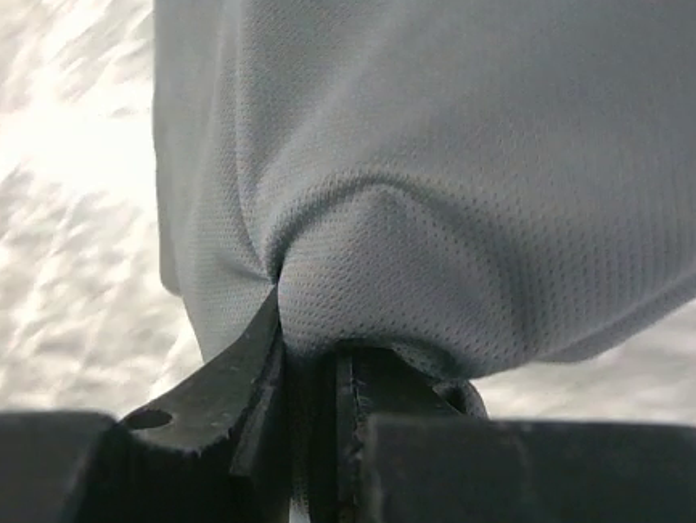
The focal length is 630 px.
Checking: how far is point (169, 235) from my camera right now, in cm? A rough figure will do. 28 centimetres.
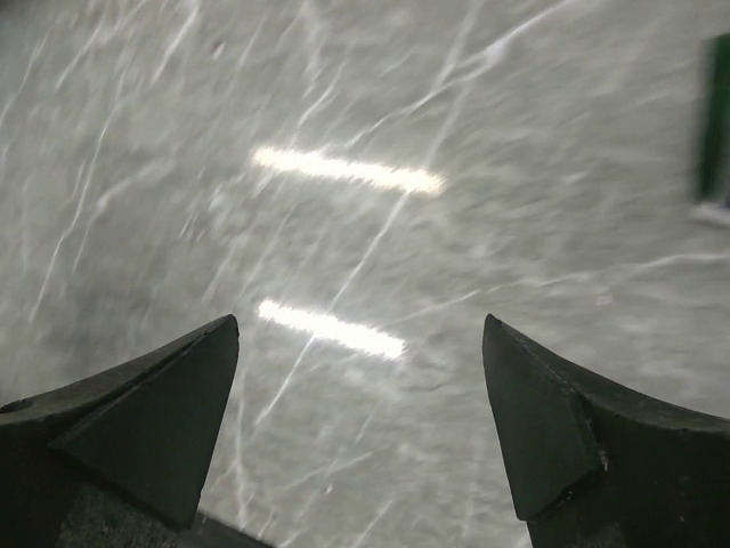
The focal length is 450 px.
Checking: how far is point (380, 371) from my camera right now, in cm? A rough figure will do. 35 centimetres.
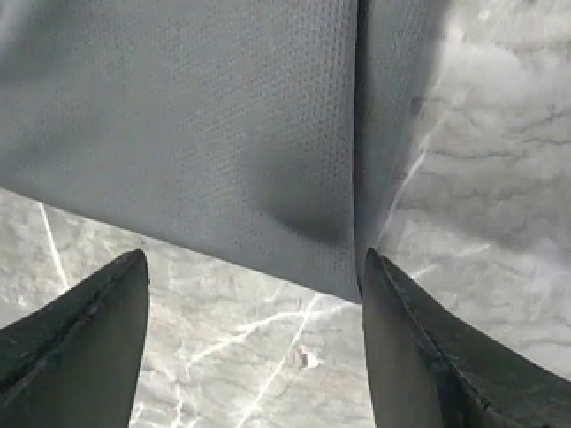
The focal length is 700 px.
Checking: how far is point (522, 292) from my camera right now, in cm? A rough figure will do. 17 centimetres.
